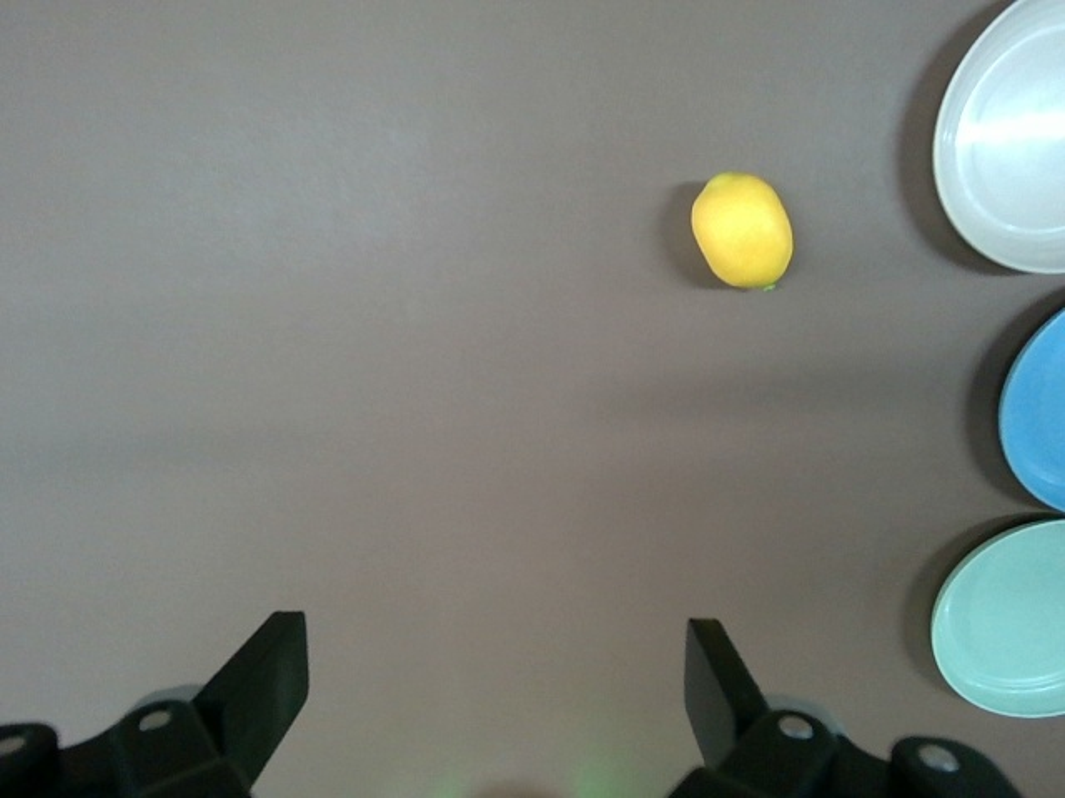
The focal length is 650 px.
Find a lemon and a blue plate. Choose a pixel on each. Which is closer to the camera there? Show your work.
Lemon: pixel (741, 225), depth ≈ 43.5 cm
Blue plate: pixel (1034, 394), depth ≈ 51.0 cm
Compare the depths: 43.5 < 51.0
Closer to the camera: lemon
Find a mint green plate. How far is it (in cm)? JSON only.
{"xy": [1000, 605], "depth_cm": 56.5}
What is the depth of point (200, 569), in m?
0.592
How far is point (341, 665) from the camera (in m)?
0.618
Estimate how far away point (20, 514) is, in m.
0.581
